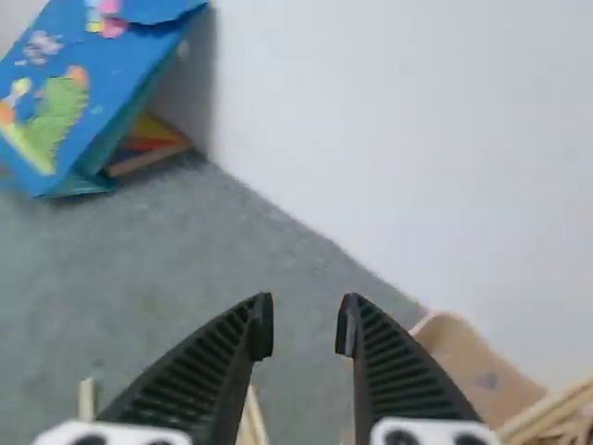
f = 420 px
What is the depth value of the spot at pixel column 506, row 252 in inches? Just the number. 13.9
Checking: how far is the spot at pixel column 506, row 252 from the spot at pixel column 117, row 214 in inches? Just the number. 14.7
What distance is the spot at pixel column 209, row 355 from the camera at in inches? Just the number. 3.8
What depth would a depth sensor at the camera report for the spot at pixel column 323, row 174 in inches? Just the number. 17.3
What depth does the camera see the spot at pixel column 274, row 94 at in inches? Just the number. 16.9
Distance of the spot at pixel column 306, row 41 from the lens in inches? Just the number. 14.8
